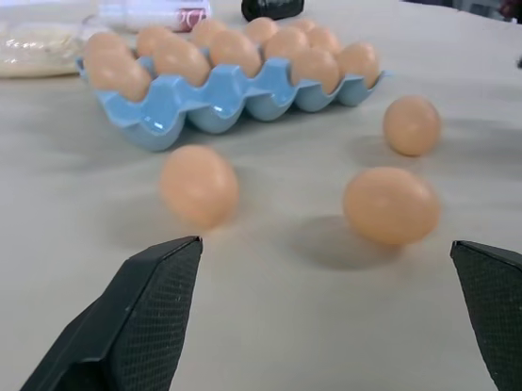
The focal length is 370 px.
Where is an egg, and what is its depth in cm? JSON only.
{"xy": [390, 206], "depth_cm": 18.0}
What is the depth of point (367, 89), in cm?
31.3
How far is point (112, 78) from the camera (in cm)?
24.5
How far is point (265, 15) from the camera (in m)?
0.529
